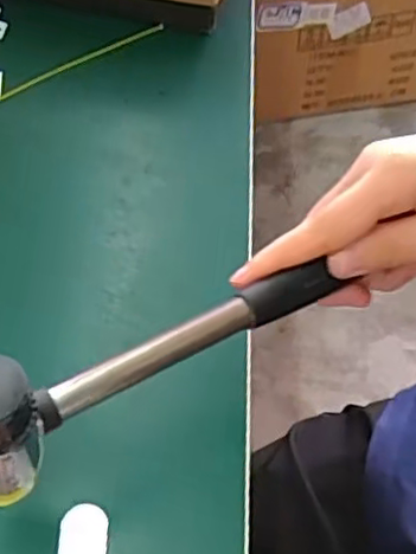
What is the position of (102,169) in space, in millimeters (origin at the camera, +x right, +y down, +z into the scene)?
(-63, -64, 441)

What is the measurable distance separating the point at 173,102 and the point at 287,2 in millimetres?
895

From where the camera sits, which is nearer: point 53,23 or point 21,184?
point 21,184

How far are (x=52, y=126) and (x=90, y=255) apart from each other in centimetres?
9.8

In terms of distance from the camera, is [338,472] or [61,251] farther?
[338,472]

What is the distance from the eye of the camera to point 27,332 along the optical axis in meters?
0.379

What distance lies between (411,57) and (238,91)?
1.097 meters

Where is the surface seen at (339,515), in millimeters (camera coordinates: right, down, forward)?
(79, 147, 483)

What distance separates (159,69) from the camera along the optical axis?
489 millimetres

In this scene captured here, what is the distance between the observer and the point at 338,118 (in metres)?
1.549

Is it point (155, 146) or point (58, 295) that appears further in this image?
point (155, 146)

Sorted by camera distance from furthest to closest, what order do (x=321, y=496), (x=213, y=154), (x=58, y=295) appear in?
(x=321, y=496)
(x=213, y=154)
(x=58, y=295)

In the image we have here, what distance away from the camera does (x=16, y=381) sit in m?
0.233

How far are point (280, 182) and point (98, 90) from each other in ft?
3.211

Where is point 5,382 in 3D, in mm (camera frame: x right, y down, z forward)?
(-63, 33, 231)

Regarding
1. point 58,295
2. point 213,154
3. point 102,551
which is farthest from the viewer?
point 213,154

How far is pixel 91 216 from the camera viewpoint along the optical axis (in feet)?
1.394

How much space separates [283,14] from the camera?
1301 mm

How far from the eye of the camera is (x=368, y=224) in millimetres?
301

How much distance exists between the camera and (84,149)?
44.8 cm

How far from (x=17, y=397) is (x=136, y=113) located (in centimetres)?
27.6

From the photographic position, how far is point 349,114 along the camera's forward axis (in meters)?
1.557

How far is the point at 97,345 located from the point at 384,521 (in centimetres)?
21.0
